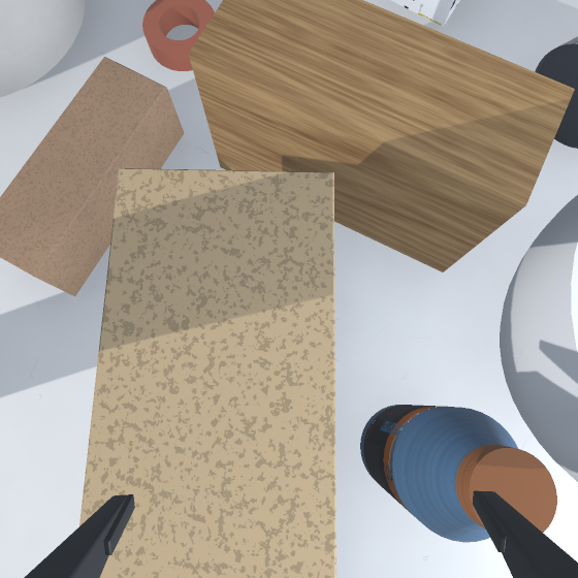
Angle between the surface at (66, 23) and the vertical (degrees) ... 5°
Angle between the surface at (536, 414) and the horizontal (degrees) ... 82°
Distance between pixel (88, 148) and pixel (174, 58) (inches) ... 4.6 in
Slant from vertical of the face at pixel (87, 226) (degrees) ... 0°
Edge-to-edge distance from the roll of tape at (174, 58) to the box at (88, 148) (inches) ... 1.7 in
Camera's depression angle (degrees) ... 77°
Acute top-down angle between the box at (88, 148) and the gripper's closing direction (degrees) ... 61°
